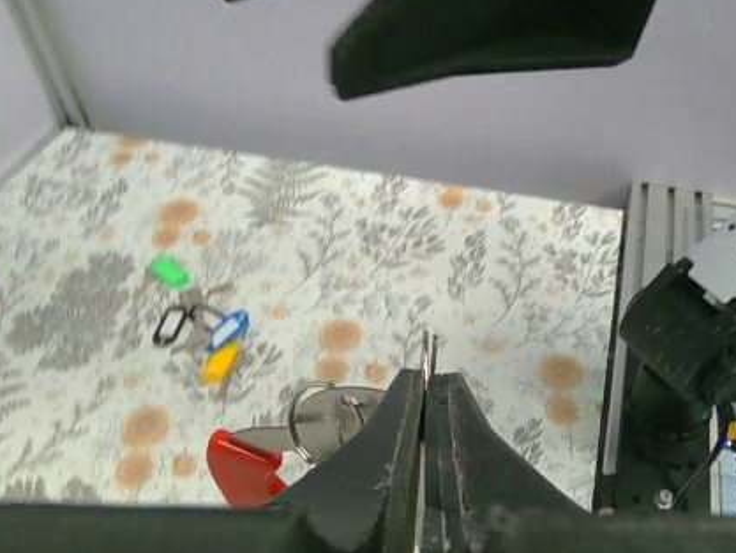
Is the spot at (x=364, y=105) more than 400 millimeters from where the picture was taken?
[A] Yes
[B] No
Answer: [A] Yes
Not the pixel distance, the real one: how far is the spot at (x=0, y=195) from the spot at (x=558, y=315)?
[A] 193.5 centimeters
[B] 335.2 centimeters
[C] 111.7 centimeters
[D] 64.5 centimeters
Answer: [D] 64.5 centimeters
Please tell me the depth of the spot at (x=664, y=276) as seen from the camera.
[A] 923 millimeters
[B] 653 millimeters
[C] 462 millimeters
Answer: [C] 462 millimeters
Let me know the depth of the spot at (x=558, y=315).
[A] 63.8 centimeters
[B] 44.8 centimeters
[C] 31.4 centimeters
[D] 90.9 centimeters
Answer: [A] 63.8 centimeters
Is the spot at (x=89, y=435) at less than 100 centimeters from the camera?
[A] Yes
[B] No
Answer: [A] Yes
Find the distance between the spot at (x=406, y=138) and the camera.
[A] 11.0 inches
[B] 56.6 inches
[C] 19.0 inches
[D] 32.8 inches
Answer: [D] 32.8 inches
